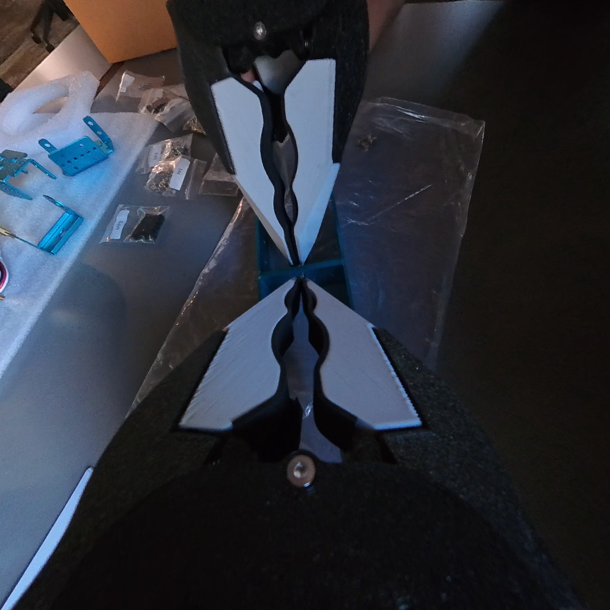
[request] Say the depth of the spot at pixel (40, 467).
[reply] Approximately 0.167 meters
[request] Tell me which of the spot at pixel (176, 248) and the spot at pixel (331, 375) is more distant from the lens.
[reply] The spot at pixel (176, 248)
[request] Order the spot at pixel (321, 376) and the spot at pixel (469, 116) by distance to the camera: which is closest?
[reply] The spot at pixel (321, 376)
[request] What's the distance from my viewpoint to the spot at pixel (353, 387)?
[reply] Approximately 0.074 meters
